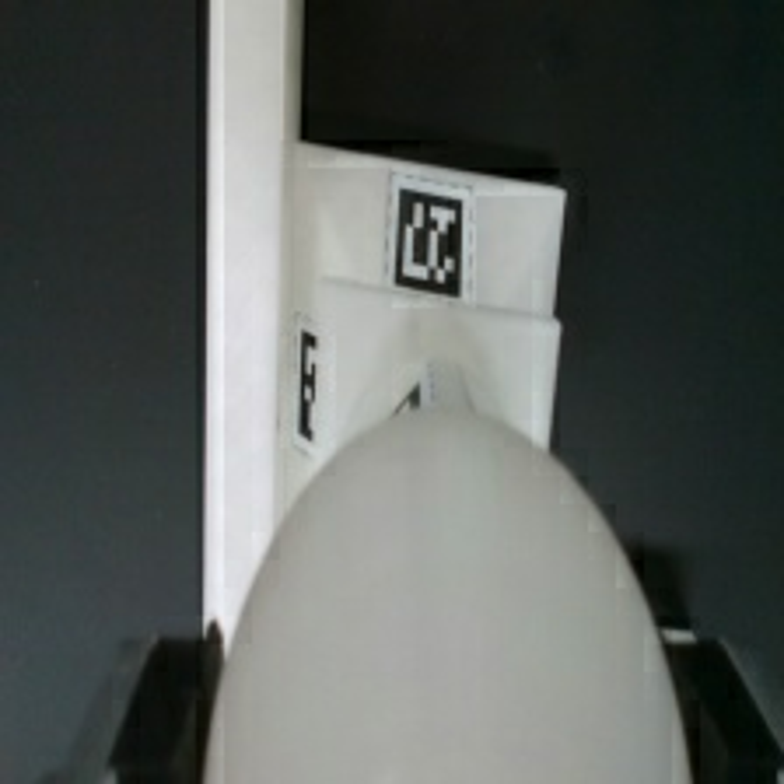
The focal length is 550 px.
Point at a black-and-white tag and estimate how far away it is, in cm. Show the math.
Position in the image: (432, 225)
Edge pixels: (386, 238), (470, 238)
Apparent size = 470 - 386 = 84 px
True size ≈ 2.6 cm
Distance from the camera = focal length × true size / apparent size = 550 × 2.6 / 84 = 17.0 cm
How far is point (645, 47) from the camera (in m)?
0.18
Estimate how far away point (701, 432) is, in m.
0.20
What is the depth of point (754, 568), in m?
0.20
